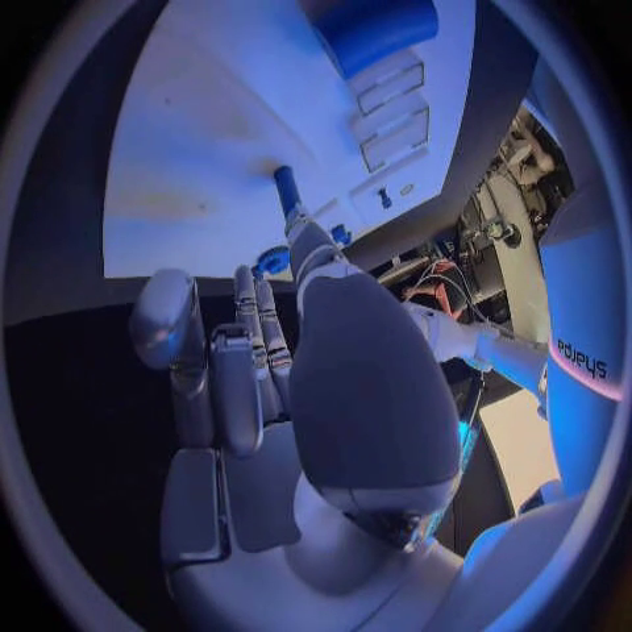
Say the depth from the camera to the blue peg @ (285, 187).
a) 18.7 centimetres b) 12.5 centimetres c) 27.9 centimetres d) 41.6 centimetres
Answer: b) 12.5 centimetres
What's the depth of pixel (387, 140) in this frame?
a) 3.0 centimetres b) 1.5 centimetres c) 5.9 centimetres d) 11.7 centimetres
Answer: d) 11.7 centimetres
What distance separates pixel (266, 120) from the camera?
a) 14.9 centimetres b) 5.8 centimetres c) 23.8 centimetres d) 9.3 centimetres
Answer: d) 9.3 centimetres
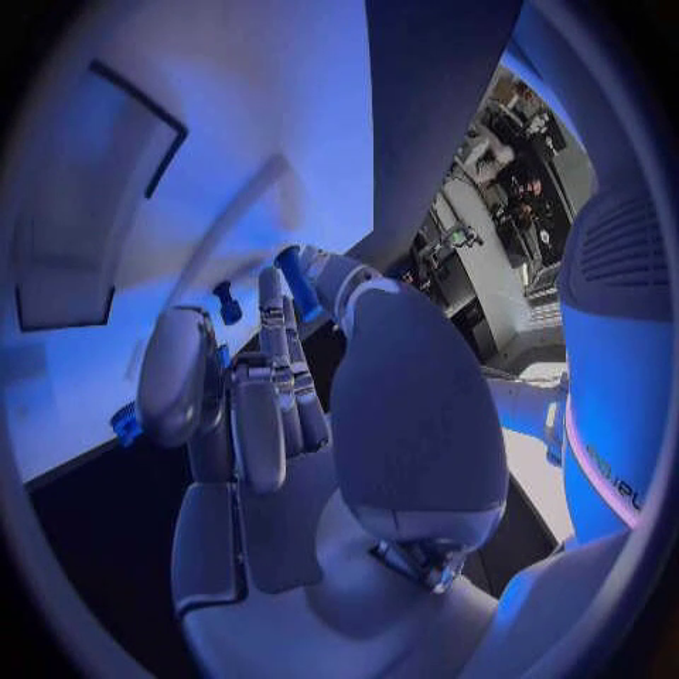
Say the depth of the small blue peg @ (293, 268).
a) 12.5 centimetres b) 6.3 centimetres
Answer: a) 12.5 centimetres
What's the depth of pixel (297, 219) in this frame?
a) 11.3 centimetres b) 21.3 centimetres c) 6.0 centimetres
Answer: a) 11.3 centimetres
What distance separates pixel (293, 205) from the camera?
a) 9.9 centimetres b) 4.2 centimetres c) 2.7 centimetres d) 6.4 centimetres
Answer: a) 9.9 centimetres
